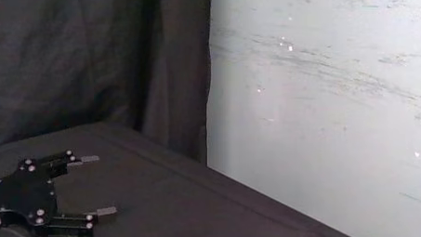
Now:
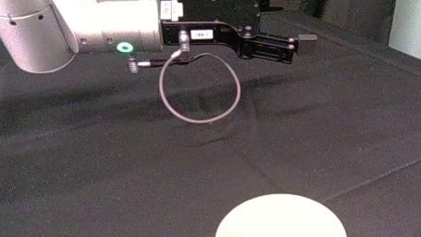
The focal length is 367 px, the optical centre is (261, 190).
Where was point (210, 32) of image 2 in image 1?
out of view
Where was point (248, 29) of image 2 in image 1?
[40, 213]
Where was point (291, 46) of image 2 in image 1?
[89, 224]
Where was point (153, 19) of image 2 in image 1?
out of view
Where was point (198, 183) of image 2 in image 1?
out of view
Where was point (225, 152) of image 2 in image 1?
out of view
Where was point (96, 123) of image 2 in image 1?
out of view
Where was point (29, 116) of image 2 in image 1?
out of view
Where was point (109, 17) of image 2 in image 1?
out of view
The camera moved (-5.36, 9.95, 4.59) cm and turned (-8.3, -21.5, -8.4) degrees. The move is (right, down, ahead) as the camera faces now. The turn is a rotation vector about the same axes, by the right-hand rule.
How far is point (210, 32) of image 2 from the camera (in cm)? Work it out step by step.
Same point in image 1: out of view, so can't triangulate
Estimated depth ≈ 35.2 cm
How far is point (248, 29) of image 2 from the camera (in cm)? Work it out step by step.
Same point in image 1: (40, 213)
Lens distortion: small
With the camera's turn undone = (40, 213) rotated by (8.3, 21.5, 8.4) degrees = (201, 141)
Disparity in y = 141 - 29 = 112 px
Pixels from centre = 141 - 190 = -49 px
Depth = (focal length * move down - pixels from centre * move ahead) / disparity = (367 * 9.95 - (-49) * 4.59) / 112 = (3651.65 - (-224.91)) / 112 = 3876.56 / 112 = 34.6 cm
